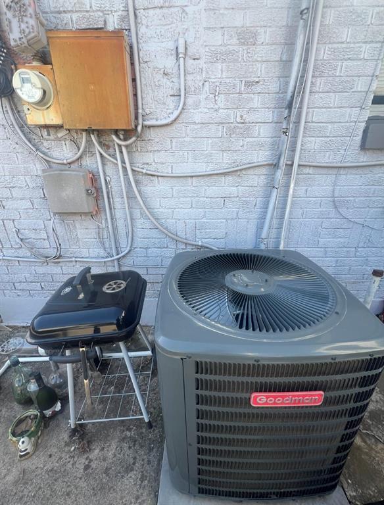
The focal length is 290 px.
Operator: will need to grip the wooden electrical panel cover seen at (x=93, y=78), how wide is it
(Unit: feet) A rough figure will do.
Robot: 1
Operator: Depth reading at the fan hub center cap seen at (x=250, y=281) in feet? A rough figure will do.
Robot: 3
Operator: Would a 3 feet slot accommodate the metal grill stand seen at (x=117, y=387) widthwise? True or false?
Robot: true
